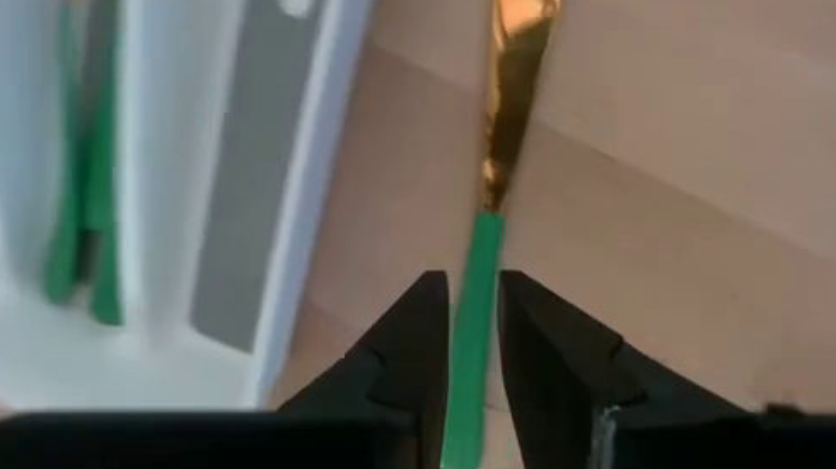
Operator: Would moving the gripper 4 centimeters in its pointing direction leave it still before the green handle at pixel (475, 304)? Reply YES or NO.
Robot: YES
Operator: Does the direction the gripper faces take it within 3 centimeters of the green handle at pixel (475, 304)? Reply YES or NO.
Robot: NO
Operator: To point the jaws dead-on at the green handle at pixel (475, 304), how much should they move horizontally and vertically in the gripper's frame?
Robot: 0.6 centimeters to the right, 4.4 centimeters down
